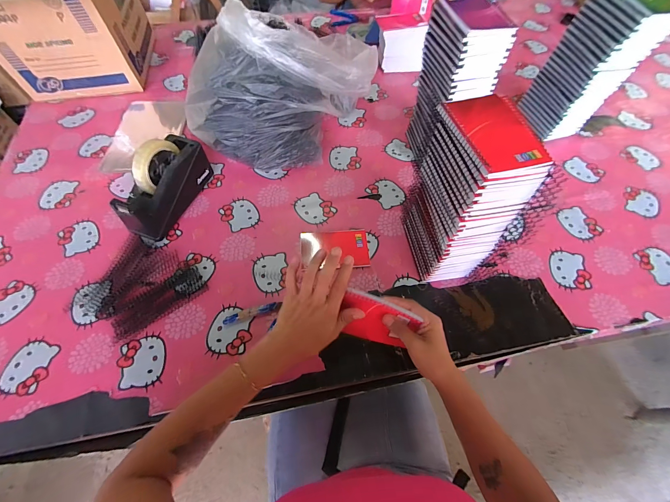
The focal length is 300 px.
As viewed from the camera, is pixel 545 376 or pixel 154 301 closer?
pixel 154 301

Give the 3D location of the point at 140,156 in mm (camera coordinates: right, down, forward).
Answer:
(-352, -172, 545)

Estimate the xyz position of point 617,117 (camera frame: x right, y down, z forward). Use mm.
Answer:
(781, -371, 830)

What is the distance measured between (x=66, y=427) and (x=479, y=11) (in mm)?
939

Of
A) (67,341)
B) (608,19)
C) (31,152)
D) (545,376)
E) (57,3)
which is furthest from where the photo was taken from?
(545,376)

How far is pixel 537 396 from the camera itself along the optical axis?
4.434 feet

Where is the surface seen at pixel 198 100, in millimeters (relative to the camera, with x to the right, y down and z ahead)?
(-285, -313, 625)

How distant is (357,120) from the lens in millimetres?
794

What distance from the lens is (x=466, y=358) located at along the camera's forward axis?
0.50 meters

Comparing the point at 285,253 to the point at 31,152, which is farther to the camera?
the point at 31,152

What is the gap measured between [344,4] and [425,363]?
1.46 metres

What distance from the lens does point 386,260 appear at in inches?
23.17

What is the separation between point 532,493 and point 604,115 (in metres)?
0.95

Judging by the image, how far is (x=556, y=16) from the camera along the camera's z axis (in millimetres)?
1089

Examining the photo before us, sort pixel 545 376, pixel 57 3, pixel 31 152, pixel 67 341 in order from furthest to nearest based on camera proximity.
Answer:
pixel 545 376 > pixel 31 152 > pixel 57 3 > pixel 67 341

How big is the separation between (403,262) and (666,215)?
619 mm

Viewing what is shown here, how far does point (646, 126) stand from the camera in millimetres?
805

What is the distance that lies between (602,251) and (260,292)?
691 millimetres

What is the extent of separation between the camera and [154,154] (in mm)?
566

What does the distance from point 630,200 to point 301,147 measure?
758 millimetres

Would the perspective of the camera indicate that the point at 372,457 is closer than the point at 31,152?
Yes

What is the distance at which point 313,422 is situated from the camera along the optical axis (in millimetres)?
627

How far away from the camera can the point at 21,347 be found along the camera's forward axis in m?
0.50
